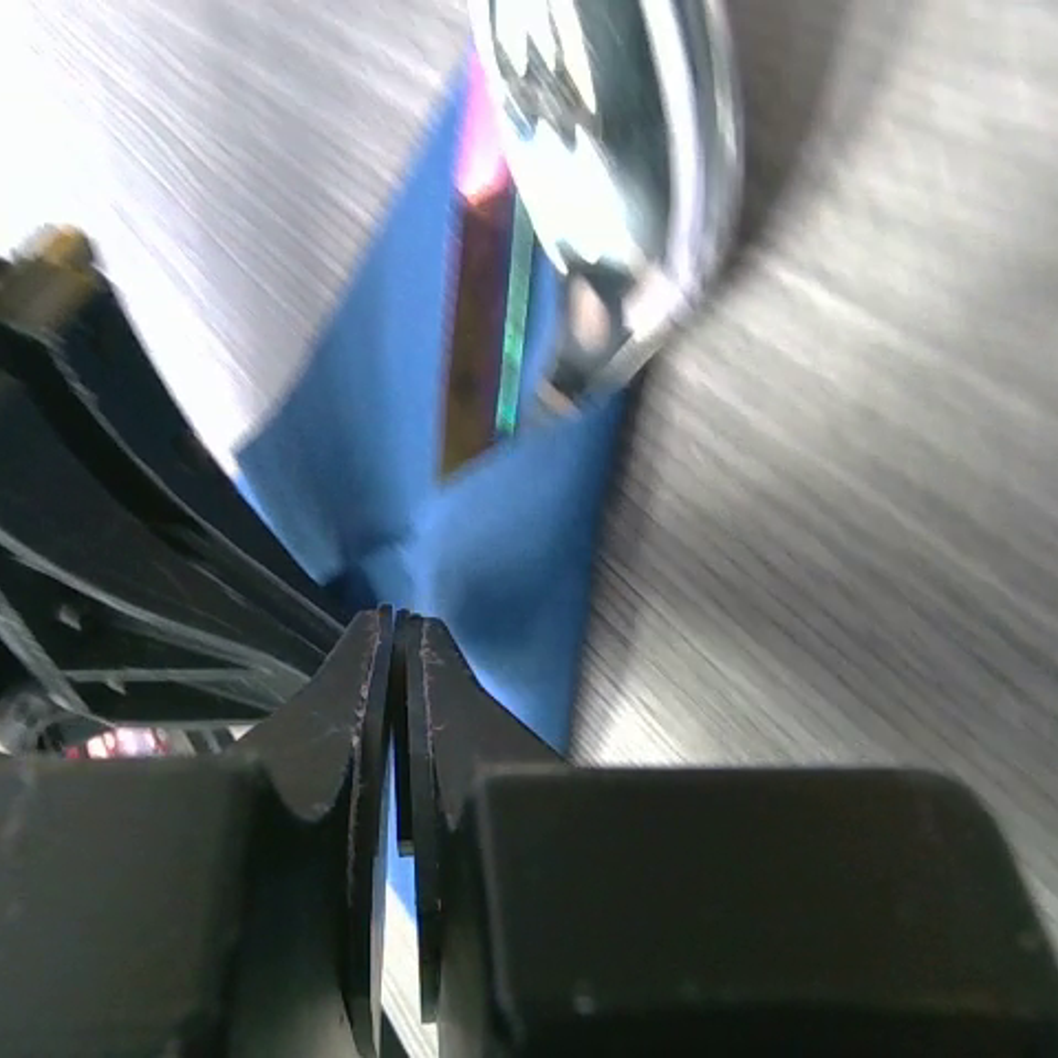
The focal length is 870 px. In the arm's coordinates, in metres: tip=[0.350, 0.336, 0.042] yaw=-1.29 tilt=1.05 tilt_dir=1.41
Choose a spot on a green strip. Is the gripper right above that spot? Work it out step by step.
Green strip: at (519, 265)
Where the gripper would land: (512, 592)
Error right in the image ≈ -0.001 m
Error up in the image ≈ 0.059 m
Image right, in the arm's axes = (cos(yaw), sin(yaw)) = (cos(-1.29), sin(-1.29)) = (0.277, -0.961)
Image up, in the arm's axes = (-sin(yaw), cos(yaw)) = (0.961, 0.277)
Move = error right × image right + error up × image up = -0.001 × (0.277, -0.961) + 0.059 × (0.961, 0.277) = (0.056, 0.017) m
Target = tip + move = (0.350, 0.336) + (0.056, 0.017) = (0.406, 0.353) m
Distance to move = √(0.056² + 0.017²) = 0.059 m
Lined up (within 0.02 m)? 0.059 ≥ 0.02, so no
